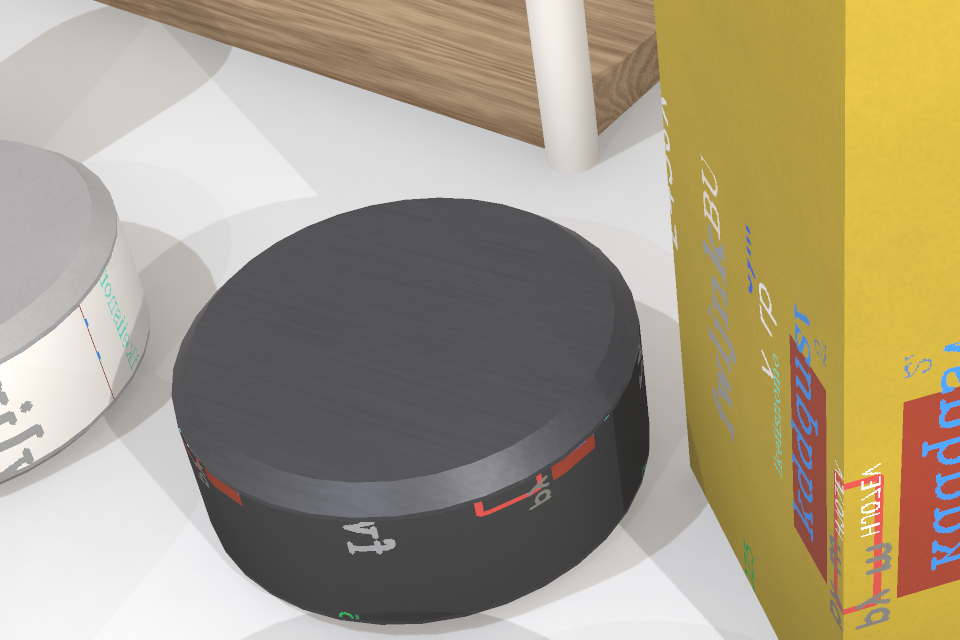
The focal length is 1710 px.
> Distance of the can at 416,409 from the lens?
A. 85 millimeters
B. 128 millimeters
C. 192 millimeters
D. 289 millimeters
D
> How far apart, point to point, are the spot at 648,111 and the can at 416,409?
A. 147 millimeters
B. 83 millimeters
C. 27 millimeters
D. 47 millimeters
A
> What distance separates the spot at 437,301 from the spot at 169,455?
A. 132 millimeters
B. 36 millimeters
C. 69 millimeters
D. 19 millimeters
C
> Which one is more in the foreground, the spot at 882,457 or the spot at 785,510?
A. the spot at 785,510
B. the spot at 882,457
B
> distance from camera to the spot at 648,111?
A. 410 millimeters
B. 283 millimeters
A
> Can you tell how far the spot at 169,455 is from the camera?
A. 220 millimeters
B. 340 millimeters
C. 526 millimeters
B
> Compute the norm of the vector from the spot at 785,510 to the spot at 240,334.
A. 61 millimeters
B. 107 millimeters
B
